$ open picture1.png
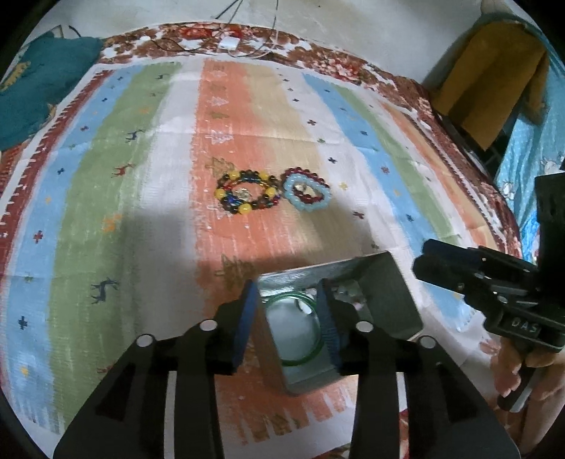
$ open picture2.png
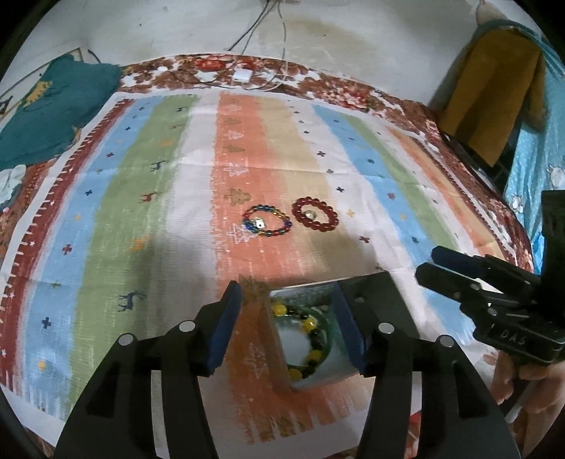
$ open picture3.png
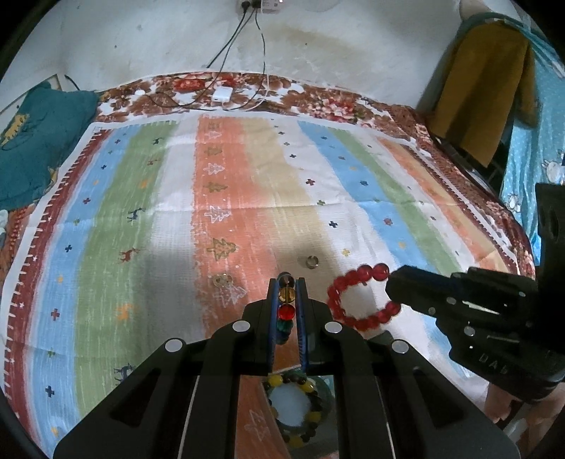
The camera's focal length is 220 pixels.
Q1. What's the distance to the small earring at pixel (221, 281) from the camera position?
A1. Looks like 0.264 metres.

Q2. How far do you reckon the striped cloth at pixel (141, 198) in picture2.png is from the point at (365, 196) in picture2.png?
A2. About 0.401 metres apart.

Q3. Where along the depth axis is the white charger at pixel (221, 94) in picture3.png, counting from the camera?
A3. Looks like 0.681 metres.

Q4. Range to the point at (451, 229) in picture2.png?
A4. About 0.446 metres.

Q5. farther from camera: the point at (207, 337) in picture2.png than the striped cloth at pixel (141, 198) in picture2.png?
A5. nope

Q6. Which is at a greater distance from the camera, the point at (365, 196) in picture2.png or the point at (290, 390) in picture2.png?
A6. The point at (365, 196) in picture2.png is further.

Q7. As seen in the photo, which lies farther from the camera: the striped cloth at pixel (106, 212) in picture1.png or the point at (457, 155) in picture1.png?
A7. The point at (457, 155) in picture1.png is further away.

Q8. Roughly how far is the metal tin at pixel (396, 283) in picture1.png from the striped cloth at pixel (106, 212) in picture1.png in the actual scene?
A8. The distance is about 0.330 metres.

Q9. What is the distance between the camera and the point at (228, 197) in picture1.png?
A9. Depth: 0.257 metres.

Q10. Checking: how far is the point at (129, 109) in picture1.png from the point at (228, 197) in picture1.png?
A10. ~0.297 metres

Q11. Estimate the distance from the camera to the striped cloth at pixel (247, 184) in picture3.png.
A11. Close to 0.399 metres.

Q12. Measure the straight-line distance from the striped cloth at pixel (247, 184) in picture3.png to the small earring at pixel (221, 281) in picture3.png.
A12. Estimated: 0.205 metres.

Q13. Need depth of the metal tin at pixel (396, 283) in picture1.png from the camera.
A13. It's about 0.194 metres away.

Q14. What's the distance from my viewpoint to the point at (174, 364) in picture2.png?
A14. About 0.055 metres from the camera.

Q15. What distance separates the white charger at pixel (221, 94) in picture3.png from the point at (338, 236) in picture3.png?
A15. I get 0.709 metres.

